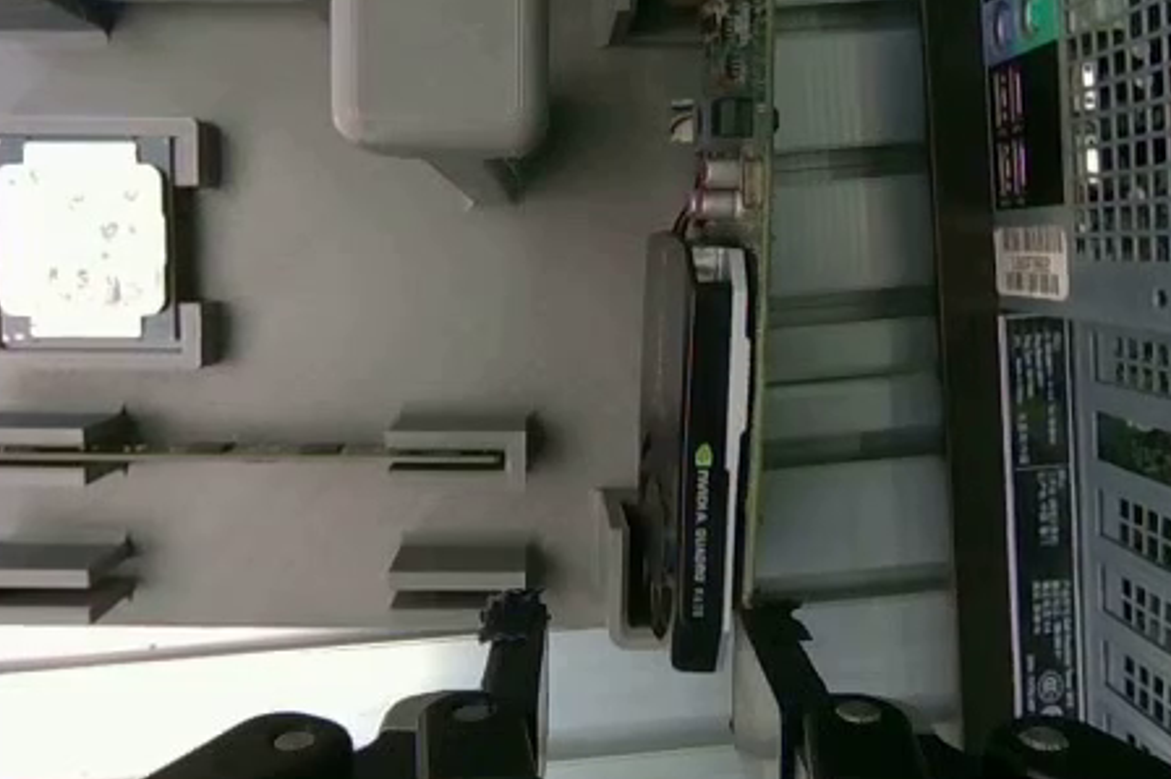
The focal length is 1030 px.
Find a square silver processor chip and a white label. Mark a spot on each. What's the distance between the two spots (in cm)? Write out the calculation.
Square silver processor chip: pixel (79, 226), depth ~ 26.0 cm
White label: pixel (1033, 257), depth ~ 24.8 cm
Gap in the image plane ~ 23.7 cm
Depth gap = 26.0 - 24.8 = 1.2 cm
Straight-line distance = sqrt(gap in the image plane**2 + depth gap**2) = sqrt(23.7**2 + 1.2**2) = 23.7 cm
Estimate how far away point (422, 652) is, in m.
0.29
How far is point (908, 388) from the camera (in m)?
0.29
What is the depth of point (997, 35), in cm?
25.7
